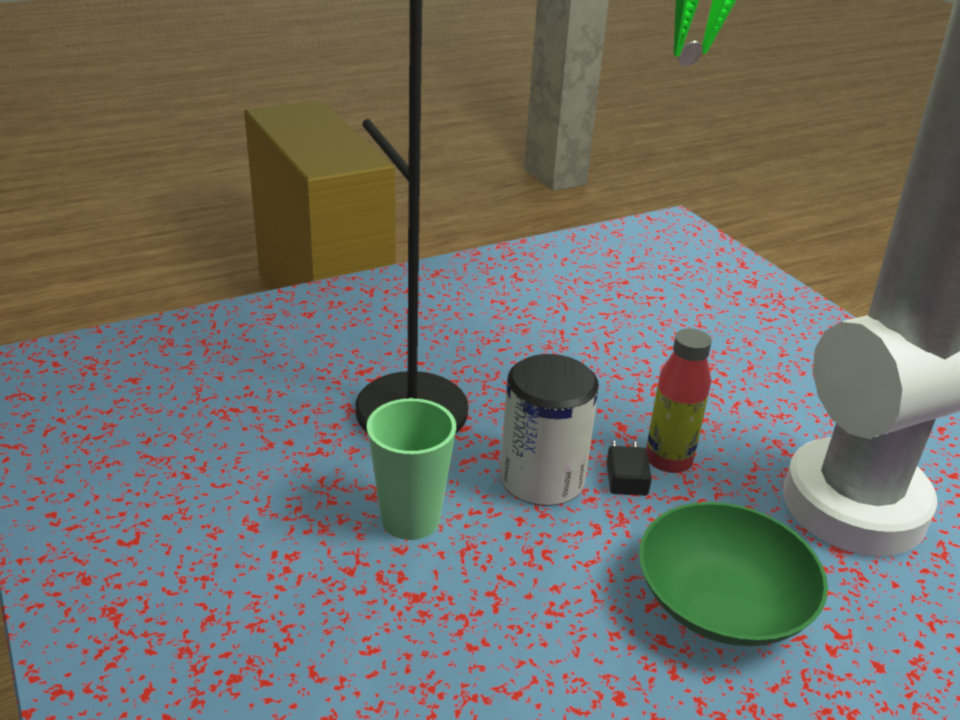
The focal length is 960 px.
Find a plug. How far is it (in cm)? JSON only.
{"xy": [628, 470], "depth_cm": 81.7}
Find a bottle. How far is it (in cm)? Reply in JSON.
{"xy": [680, 403], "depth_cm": 80.9}
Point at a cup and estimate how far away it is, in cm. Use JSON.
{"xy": [411, 472], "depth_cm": 71.7}
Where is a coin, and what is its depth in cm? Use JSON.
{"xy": [690, 53], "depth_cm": 90.2}
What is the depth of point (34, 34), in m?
4.044
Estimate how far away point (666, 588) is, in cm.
72.6
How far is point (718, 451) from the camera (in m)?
0.879
